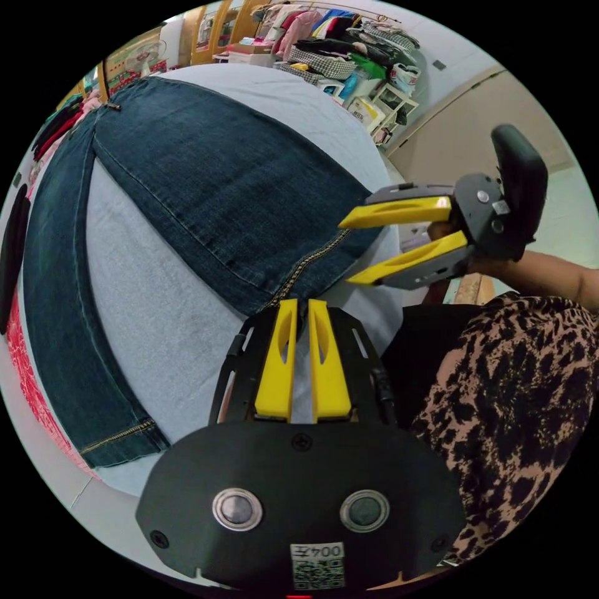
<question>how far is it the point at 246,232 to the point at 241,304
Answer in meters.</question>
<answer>roughly 0.114 m</answer>
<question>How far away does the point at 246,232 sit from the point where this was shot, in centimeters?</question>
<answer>25.3 cm or so.</answer>
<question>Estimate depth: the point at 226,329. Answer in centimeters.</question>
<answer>It's roughly 24.2 cm from the lens.</answer>
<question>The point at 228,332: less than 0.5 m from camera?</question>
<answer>Yes</answer>
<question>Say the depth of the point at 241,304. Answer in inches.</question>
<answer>Roughly 9.6 in from the viewpoint.</answer>
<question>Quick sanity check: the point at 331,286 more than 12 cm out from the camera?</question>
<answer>Yes</answer>
